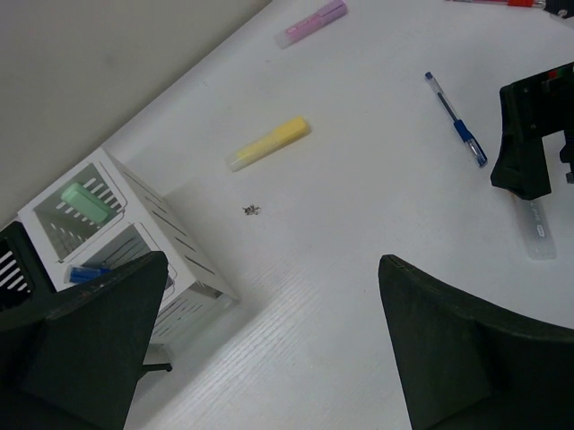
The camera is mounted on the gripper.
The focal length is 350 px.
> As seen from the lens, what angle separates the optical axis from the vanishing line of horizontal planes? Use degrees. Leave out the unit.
66
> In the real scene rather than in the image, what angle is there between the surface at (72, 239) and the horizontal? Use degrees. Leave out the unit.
84
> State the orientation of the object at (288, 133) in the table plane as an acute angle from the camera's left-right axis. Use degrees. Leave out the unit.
25
